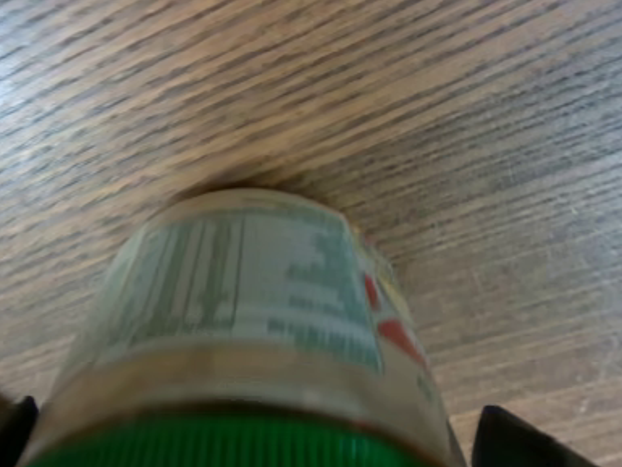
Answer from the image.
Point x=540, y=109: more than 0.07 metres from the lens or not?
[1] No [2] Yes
2

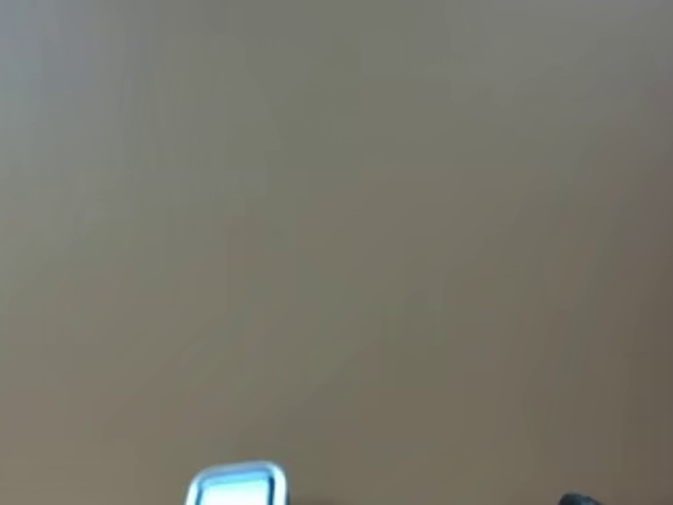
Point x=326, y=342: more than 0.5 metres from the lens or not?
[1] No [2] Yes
2

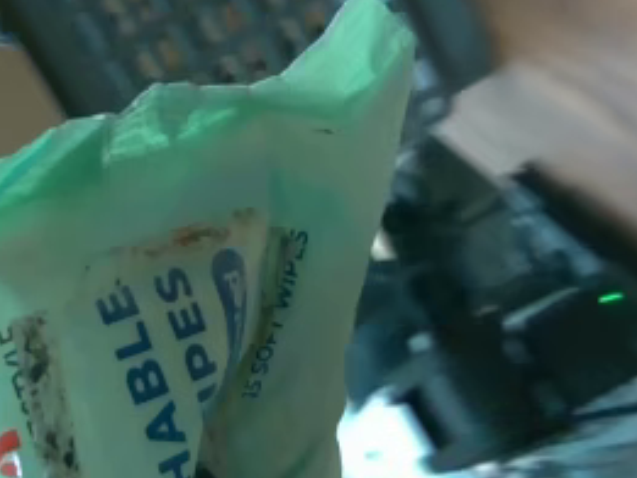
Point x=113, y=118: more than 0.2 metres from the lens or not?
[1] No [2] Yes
1

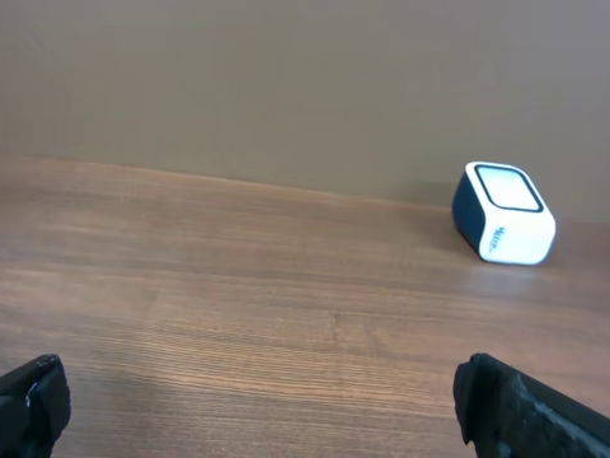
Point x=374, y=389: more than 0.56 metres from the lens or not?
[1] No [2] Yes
1

